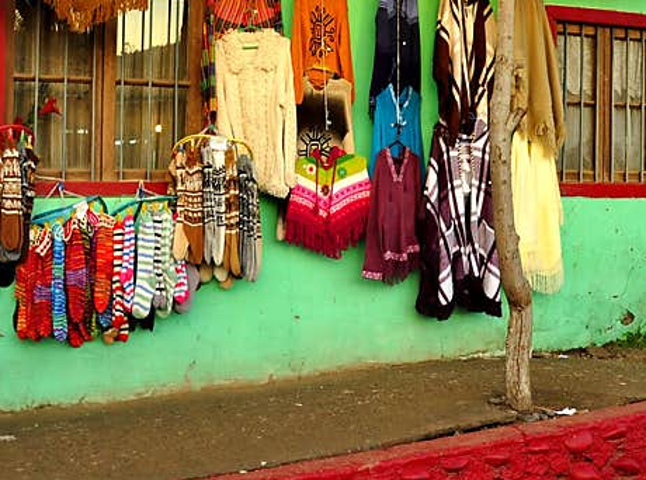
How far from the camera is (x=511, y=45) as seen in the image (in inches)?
233

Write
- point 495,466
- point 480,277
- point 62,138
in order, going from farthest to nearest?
point 480,277
point 62,138
point 495,466

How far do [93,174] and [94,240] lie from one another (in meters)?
0.51

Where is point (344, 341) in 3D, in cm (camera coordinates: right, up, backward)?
(14, -68, -705)

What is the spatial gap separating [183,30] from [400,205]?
1.87 metres

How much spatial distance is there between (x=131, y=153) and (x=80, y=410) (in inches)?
63.2

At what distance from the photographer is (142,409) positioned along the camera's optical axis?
19.9 ft

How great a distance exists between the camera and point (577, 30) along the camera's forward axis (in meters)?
8.41

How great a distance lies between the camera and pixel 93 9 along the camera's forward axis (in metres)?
5.78

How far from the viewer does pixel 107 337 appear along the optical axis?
6046mm

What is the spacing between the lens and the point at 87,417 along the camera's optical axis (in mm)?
5833

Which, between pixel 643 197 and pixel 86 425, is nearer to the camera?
pixel 86 425

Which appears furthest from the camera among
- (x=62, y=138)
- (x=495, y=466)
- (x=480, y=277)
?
(x=480, y=277)

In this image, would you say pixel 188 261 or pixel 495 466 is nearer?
pixel 495 466

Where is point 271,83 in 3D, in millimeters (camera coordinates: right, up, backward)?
(-325, 988, -6562)

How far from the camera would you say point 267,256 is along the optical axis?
6.73 metres

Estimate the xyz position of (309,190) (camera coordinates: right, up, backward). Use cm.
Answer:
(-9, 32, -670)

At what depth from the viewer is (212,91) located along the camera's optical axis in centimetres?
638

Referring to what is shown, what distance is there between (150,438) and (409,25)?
336 cm

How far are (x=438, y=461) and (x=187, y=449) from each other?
4.08ft

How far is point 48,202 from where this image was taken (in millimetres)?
6008

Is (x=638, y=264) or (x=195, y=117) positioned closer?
(x=195, y=117)

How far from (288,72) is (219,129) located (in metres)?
0.60
